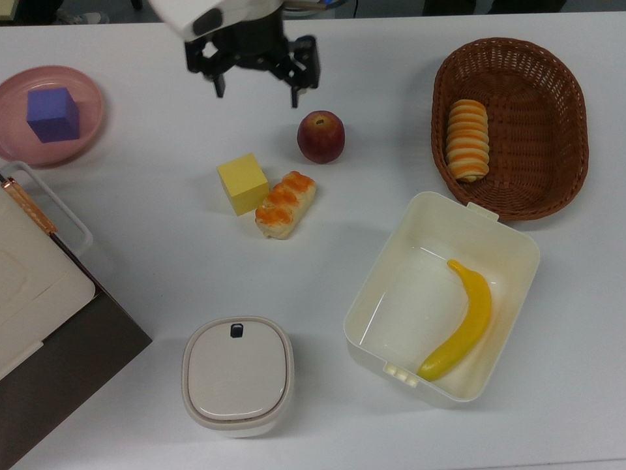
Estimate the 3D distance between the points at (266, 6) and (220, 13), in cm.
4.4
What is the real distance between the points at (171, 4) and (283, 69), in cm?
16.1
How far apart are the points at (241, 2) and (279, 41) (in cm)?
9.0
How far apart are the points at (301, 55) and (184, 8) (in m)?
0.15
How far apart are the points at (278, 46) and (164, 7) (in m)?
0.14
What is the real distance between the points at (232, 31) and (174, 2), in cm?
7.0
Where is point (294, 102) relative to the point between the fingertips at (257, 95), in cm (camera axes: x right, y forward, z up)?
4.6, -1.4, -1.2
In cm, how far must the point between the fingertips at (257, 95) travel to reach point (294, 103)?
5.0
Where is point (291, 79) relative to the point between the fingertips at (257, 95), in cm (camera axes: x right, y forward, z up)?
4.6, -5.5, 0.5
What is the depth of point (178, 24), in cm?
50.8
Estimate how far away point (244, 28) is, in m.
0.56
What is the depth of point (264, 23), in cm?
56.4
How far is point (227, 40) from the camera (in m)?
0.58
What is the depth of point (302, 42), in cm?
62.2
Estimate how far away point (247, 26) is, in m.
0.56
